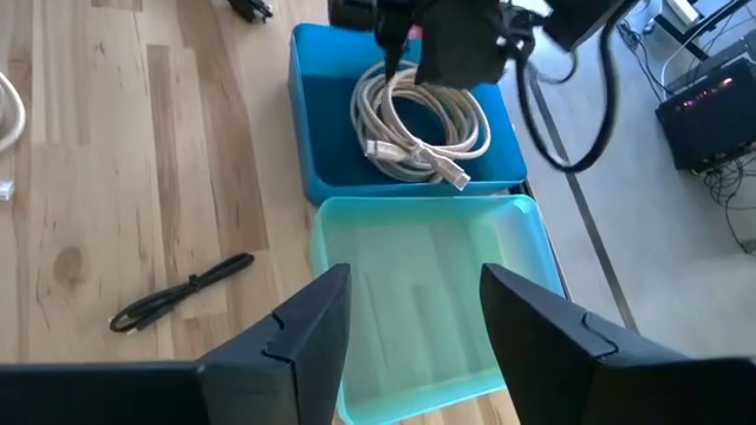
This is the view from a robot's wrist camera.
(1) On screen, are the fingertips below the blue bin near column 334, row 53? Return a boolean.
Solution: true
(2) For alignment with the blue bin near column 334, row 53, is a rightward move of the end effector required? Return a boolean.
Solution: false
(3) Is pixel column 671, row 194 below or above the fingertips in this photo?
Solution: above
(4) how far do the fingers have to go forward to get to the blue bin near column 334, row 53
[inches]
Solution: 14.2 in
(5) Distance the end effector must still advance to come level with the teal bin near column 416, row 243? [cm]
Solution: 29.0 cm
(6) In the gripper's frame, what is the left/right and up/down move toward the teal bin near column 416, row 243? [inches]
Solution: 1.0 in right / 4.9 in down
